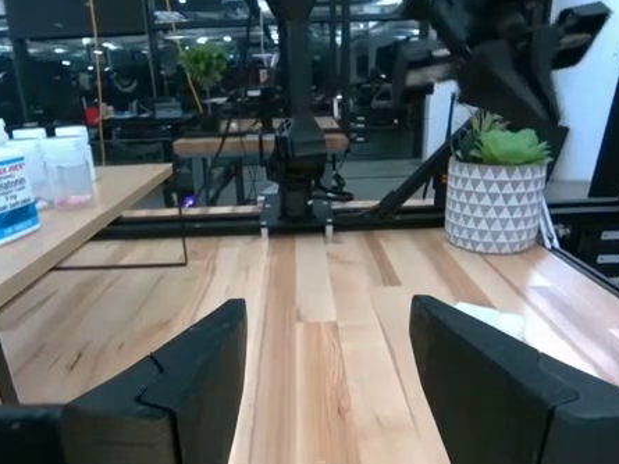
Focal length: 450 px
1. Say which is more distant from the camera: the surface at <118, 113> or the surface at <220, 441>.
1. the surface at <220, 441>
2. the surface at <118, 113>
2. the surface at <118, 113>
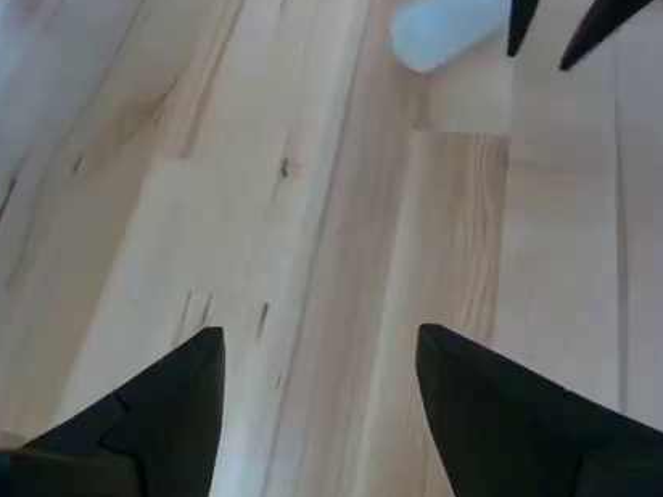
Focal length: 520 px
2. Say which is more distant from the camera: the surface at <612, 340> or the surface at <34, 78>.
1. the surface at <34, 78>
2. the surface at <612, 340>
1. the surface at <34, 78>
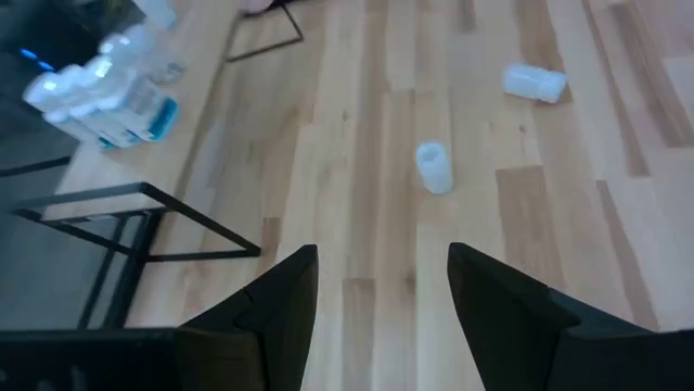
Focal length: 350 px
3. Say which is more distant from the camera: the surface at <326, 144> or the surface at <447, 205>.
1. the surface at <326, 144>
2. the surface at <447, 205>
1. the surface at <326, 144>
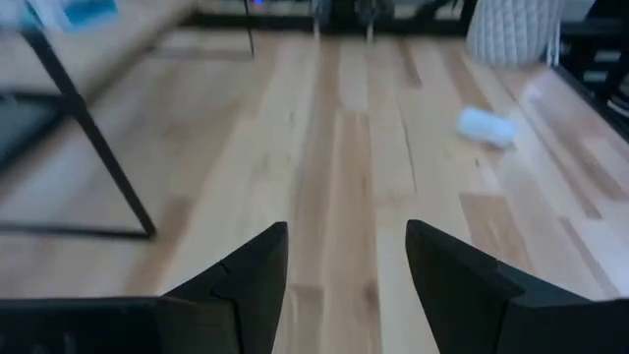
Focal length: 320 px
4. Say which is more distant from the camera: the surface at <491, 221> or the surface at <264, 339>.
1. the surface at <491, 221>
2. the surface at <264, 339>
1. the surface at <491, 221>
